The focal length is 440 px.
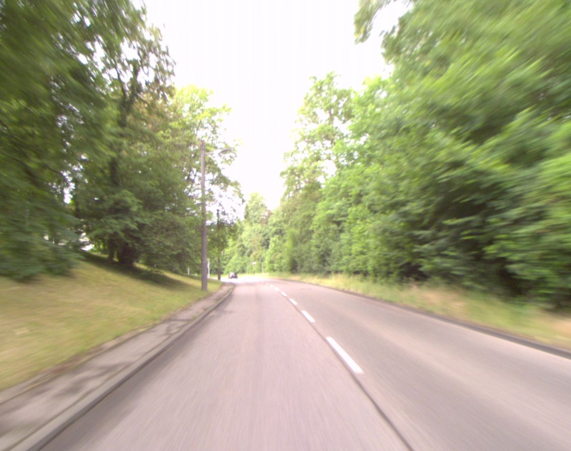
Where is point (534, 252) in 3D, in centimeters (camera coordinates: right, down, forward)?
(496, 57, 898)

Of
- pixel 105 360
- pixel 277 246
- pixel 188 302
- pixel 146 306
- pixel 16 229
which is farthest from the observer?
pixel 277 246

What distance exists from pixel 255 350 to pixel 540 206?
6.34 m

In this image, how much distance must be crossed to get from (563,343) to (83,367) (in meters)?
8.13

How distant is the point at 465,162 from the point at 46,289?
430 inches

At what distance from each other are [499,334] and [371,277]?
50.3 feet

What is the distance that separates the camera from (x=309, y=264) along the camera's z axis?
153 ft

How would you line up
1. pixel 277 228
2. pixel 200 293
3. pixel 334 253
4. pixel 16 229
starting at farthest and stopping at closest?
pixel 277 228
pixel 334 253
pixel 200 293
pixel 16 229

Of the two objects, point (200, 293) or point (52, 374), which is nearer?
point (52, 374)

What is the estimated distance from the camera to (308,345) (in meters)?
9.11

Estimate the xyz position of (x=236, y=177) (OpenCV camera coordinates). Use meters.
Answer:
(-5.77, -5.30, 51.35)

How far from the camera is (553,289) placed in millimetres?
8939

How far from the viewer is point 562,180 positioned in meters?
8.40

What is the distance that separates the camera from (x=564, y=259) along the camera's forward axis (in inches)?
334

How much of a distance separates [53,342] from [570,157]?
1047cm

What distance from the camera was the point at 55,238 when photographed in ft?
41.0

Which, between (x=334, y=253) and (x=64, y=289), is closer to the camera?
(x=64, y=289)

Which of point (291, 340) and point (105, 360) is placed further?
point (291, 340)

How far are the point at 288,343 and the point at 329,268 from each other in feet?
84.6

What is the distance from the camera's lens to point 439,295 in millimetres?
13797

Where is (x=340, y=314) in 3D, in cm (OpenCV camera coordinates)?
(183, 301, 1461)

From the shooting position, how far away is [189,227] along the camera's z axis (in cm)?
2562

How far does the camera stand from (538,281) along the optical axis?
900 centimetres
